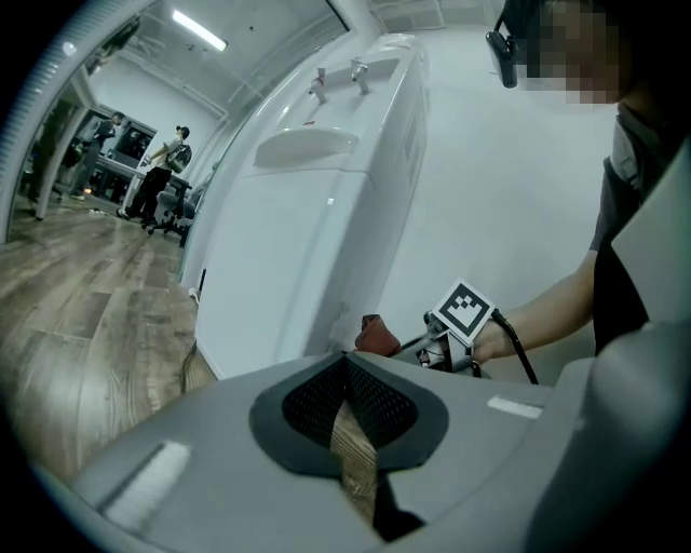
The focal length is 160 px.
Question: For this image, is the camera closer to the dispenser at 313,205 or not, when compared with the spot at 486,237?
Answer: yes

